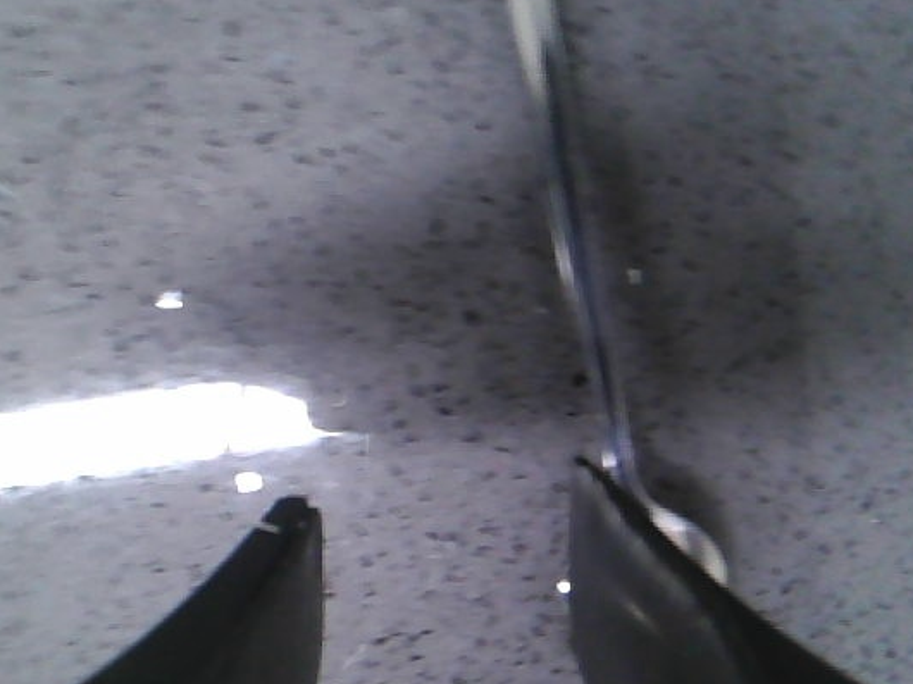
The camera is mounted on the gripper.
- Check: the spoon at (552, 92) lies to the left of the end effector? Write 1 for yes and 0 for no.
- 0
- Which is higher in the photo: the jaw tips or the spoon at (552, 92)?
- The spoon at (552, 92) is higher in the photo.
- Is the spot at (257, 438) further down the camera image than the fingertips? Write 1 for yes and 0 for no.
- 0.
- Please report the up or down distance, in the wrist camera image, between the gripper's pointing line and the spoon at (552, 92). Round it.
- The spoon at (552, 92) is 5cm up.
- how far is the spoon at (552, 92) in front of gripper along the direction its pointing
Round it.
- About 8cm.
